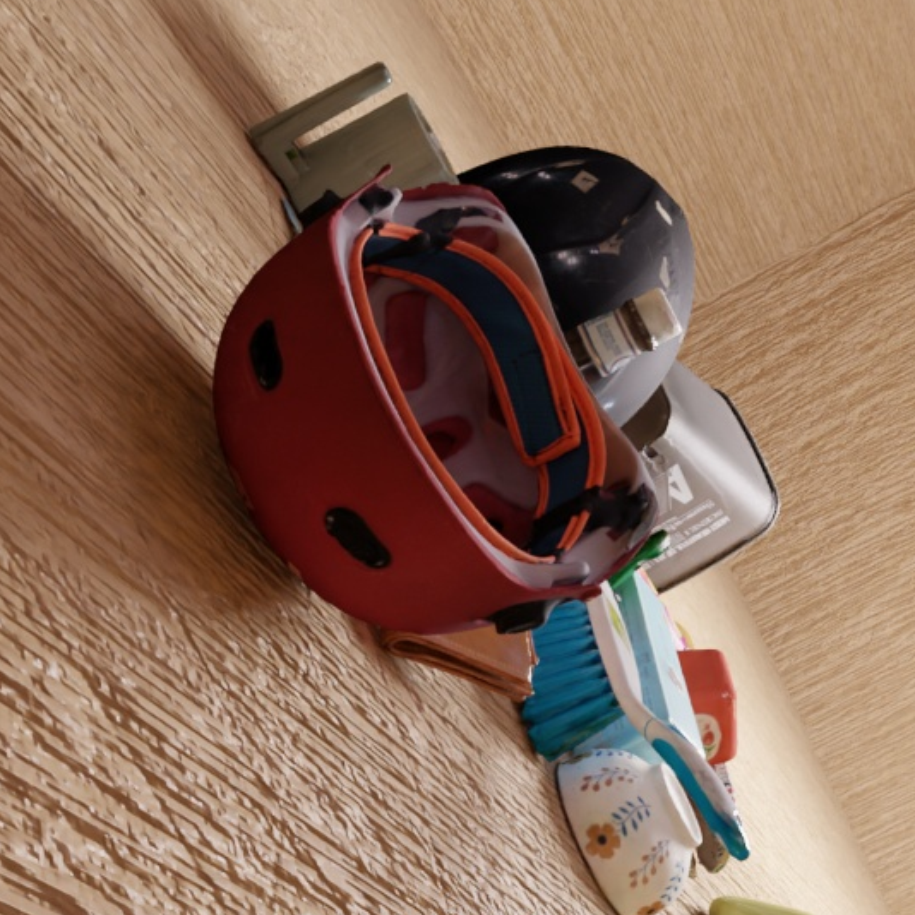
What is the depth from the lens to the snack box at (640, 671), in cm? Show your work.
Opposite edges: (628, 575), (704, 771)
Real span parallel to the image plane ≈ 14.9 cm
Span in pixels = √((704 - 628)² + (771 - 575)²) = 210 px
Focal length ≈ 1570 px
Depth = focal length · real span / span in pixels = 1570 · 14.9 / 210 = 111.4 cm
